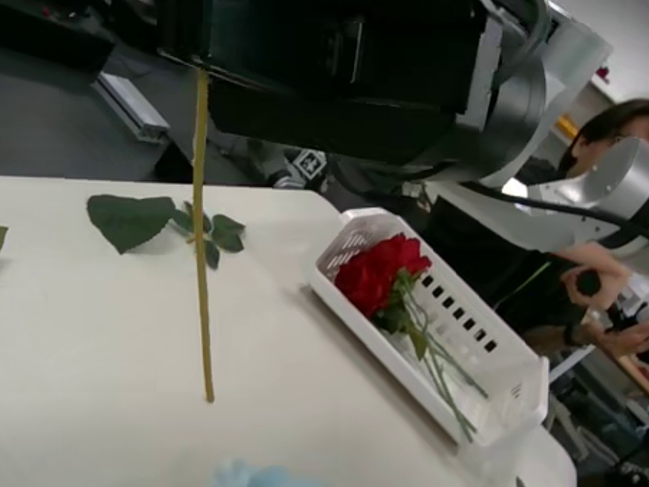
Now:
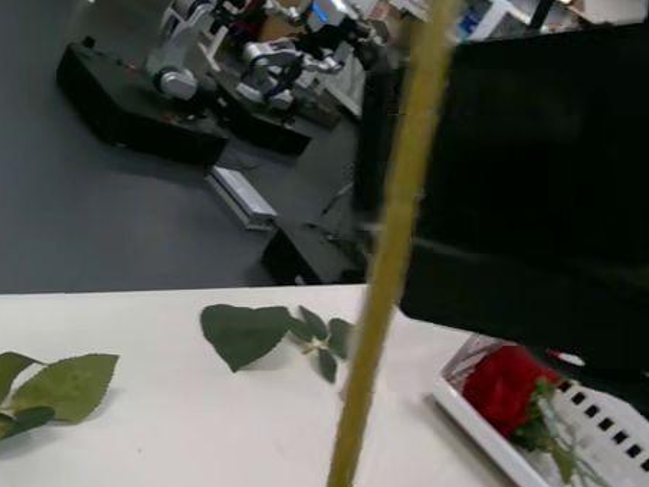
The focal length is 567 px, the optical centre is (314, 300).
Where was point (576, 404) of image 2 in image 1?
[435, 296]
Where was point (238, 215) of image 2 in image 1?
[128, 126]
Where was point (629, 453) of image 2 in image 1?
[476, 337]
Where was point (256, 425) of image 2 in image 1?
[142, 299]
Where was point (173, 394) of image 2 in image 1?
[62, 268]
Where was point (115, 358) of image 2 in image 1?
[4, 229]
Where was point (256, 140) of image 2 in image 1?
[146, 46]
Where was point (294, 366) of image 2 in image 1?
[178, 253]
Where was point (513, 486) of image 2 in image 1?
[374, 360]
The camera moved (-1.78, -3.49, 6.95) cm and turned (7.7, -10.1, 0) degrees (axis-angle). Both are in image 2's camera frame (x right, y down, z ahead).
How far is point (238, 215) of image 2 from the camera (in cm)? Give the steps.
Match in image 1: (128, 126)
Lens distortion: small
Corrected for the turn = (128, 126) rotated by (-7.7, 10.1, 0) degrees = (238, 212)
Shift in y = 212 - 215 = -3 px, too small to triangulate
Depth by eye: about 275.5 cm
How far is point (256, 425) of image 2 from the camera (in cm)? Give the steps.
Match in image 1: (142, 299)
Lens distortion: small
Corrected for the turn = (142, 299) rotated by (-7.7, 10.1, 0) degrees = (246, 374)
Shift in y = 374 - 425 = -51 px
Pixels from centre = 374 - 300 = 74 px
Depth = (focal length * move down - pixels from centre * move ahead) / shift = (567 * (-3.49) - 74 * 6.95) / (-51) = (-1978.83 - 514.3) / (-51) = -2493.13 / (-51) = 48.9 cm
